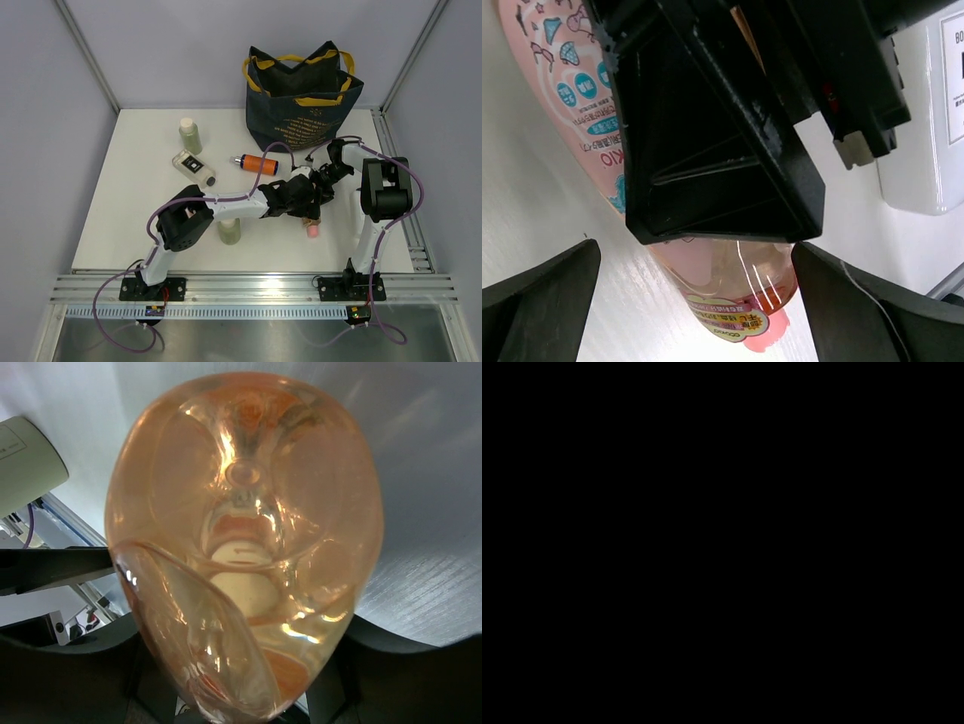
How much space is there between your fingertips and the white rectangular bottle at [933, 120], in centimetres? approximately 16.8 cm
